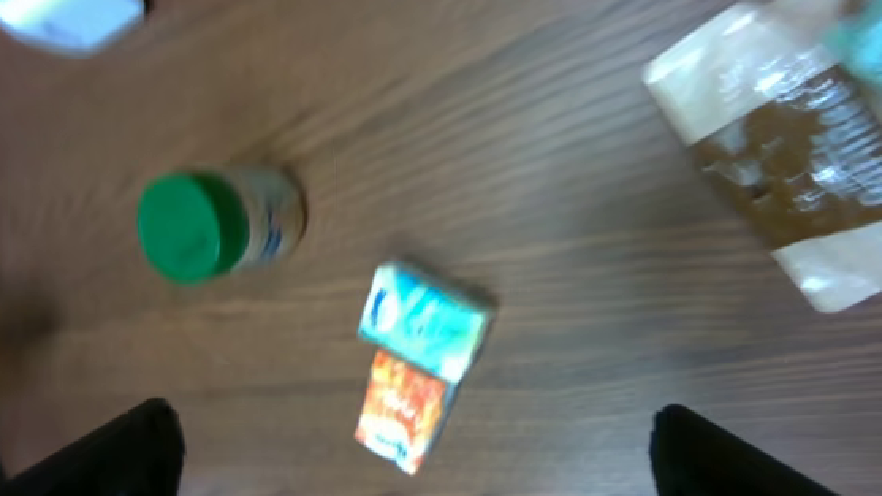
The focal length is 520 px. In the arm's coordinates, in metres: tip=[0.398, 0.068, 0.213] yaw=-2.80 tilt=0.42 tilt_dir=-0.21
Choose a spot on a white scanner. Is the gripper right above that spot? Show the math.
White scanner: pixel (64, 2)
Going straight down, the gripper lands at: (566, 227)
Offset right in the picture ≈ -0.329 m
Offset up in the picture ≈ 0.138 m
Picture right, in the arm's axes = (cos(yaw), sin(yaw)) = (cos(-2.80), sin(-2.80)) = (-0.942, -0.335)
Picture up, in the arm's axes = (-sin(yaw), cos(yaw)) = (0.335, -0.942)
Move = offset right · picture right + offset up · picture up = -0.329 · (-0.942, -0.335) + 0.138 · (0.335, -0.942) = (0.356, -0.020) m
Goal = tip + move = (0.398, 0.068) + (0.356, -0.020) = (0.754, 0.048) m
Length of the move = √(0.356² + (-0.020)²) = 0.357 m
Lined up (within 0.02 m)? 0.357 ≥ 0.02, so no
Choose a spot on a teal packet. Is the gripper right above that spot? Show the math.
Teal packet: pixel (426, 322)
Going straight down, the gripper lands at: (566, 227)
Offset right in the picture ≈ -0.075 m
Offset up in the picture ≈ -0.058 m
Picture right, in the arm's axes = (cos(yaw), sin(yaw)) = (cos(-2.80), sin(-2.80)) = (-0.942, -0.335)
Picture up, in the arm's axes = (-sin(yaw), cos(yaw)) = (0.335, -0.942)
Move = offset right · picture right + offset up · picture up = -0.075 · (-0.942, -0.335) + (-0.058) · (0.335, -0.942) = (0.051, 0.080) m
Goal = tip + move = (0.398, 0.068) + (0.051, 0.080) = (0.449, 0.148) m
Length of the move = √(0.051² + 0.080²) = 0.095 m
Lined up (within 0.02 m)? 0.095 ≥ 0.02, so no
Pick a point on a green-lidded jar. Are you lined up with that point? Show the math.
Green-lidded jar: pixel (219, 217)
Going straight down, the gripper lands at: (566, 227)
Offset right in the picture ≈ -0.179 m
Offset up in the picture ≈ 0.006 m
Picture right, in the arm's axes = (cos(yaw), sin(yaw)) = (cos(-2.80), sin(-2.80)) = (-0.942, -0.335)
Picture up, in the arm's axes = (-sin(yaw), cos(yaw)) = (0.335, -0.942)
Move = offset right · picture right + offset up · picture up = -0.179 · (-0.942, -0.335) + 0.006 · (0.335, -0.942) = (0.171, 0.054) m
Goal = tip + move = (0.398, 0.068) + (0.171, 0.054) = (0.569, 0.122) m
Length of the move = √(0.171² + 0.054²) = 0.179 m
Lined up (within 0.02 m)? 0.179 ≥ 0.02, so no
